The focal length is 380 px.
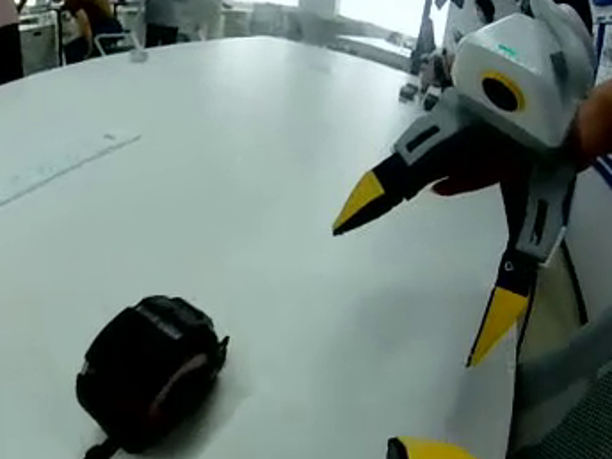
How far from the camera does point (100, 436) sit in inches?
7.20

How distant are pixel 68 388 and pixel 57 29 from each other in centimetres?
348.7

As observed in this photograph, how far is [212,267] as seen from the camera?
0.33m

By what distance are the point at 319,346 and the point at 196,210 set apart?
0.666ft

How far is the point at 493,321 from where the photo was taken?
194mm

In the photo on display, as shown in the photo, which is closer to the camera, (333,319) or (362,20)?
(333,319)

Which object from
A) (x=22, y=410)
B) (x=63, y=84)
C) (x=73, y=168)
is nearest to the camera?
(x=22, y=410)

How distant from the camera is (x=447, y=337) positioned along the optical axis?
0.34 meters

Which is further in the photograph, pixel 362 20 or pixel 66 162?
pixel 362 20

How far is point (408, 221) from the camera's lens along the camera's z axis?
0.49 m

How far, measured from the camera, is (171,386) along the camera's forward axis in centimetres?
17.2

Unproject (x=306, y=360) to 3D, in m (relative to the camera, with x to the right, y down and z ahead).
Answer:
(0.003, 0.099, 0.277)

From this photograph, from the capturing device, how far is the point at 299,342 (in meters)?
0.29

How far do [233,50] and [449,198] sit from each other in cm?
104.4

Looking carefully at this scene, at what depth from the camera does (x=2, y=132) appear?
1.571 feet

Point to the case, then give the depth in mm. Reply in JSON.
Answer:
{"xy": [152, 367], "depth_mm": 156}

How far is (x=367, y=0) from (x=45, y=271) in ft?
17.79

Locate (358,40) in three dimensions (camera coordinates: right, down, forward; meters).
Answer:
(0.560, -1.674, 3.076)
